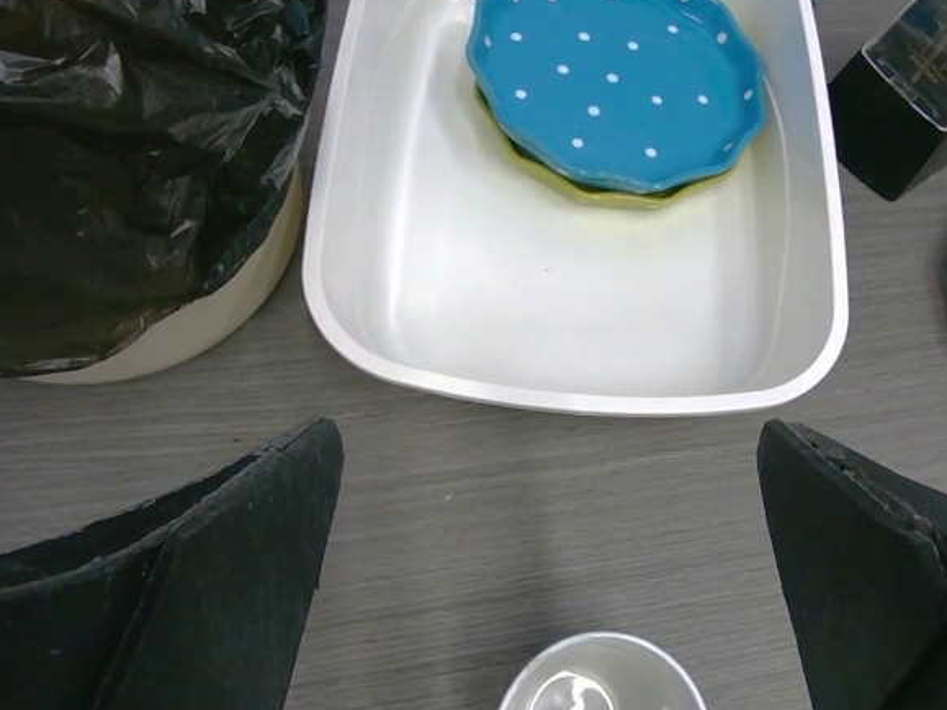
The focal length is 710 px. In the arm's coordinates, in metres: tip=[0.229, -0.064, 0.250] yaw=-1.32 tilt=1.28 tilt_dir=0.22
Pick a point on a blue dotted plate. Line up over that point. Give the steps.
Blue dotted plate: pixel (615, 62)
Spot straight below the gripper: (508, 563)
Error right in the image ≈ 0.057 m
Error up in the image ≈ 0.316 m
Image right, in the arm's axes = (cos(yaw), sin(yaw)) = (cos(-1.32), sin(-1.32)) = (0.248, -0.969)
Image up, in the arm's axes = (-sin(yaw), cos(yaw)) = (0.969, 0.248)
Move = error right * image right + error up * image up = 0.057 * (0.248, -0.969) + 0.316 * (0.969, 0.248) = (0.320, 0.023) m
Target = tip + move = (0.229, -0.064) + (0.320, 0.023) = (0.549, -0.041) m
Distance to move = sqrt(0.320^2 + 0.023^2) = 0.321 m
Already lined up (within 0.02 m)? 0.321 >= 0.02, so no
